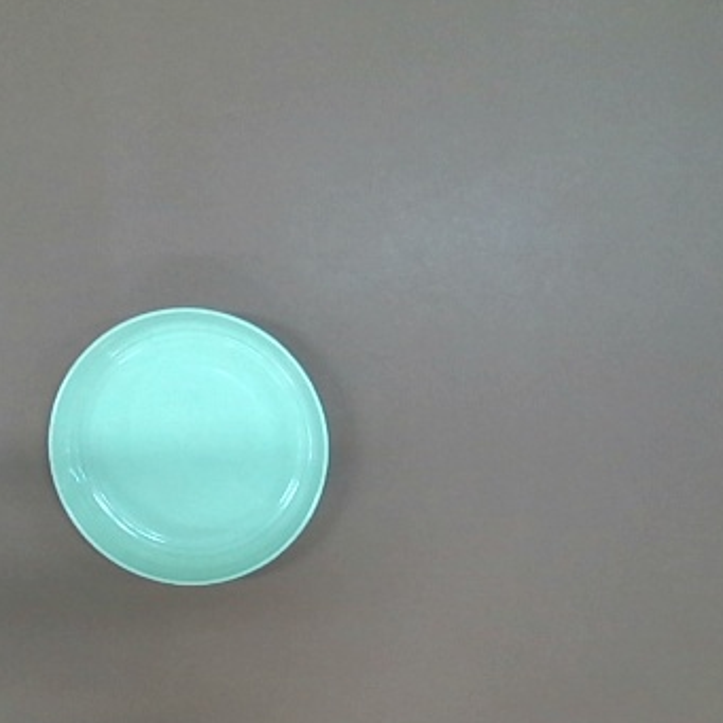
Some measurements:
Ignore everything else; how wide is the mint plate?
A) 19.8 cm
B) 13.4 cm
C) 29.3 cm
A)
What's the distance from my viewpoint to the mint plate?
A) 7.2 cm
B) 14.7 cm
C) 29.7 cm
D) 60.2 cm
D)
